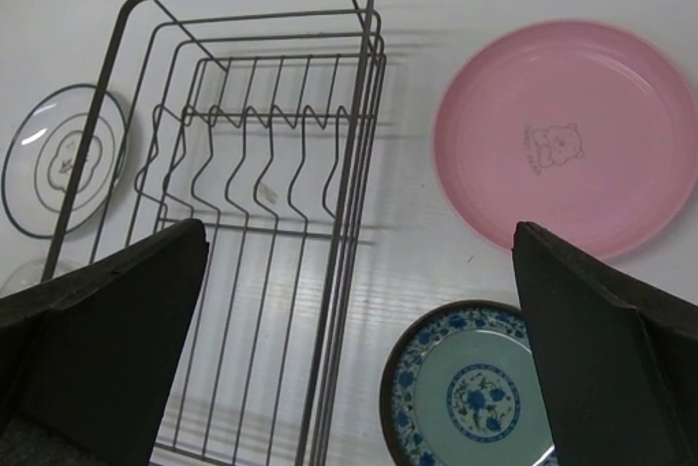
Since the pink plate located at [571, 123] won't move, the dish rack located at [246, 82] must go to the right in the image to meet it.
If the robot picked up the dish rack located at [246, 82], it would carry it to the blue-green plate located at [465, 421] by moving it to the right in the frame.
The vertical direction in the picture that takes the dish rack located at [246, 82] to the blue-green plate located at [465, 421] is down.
Toward the pink plate located at [571, 123], the blue-green plate located at [465, 421] must move in the image in this vertical direction: up.
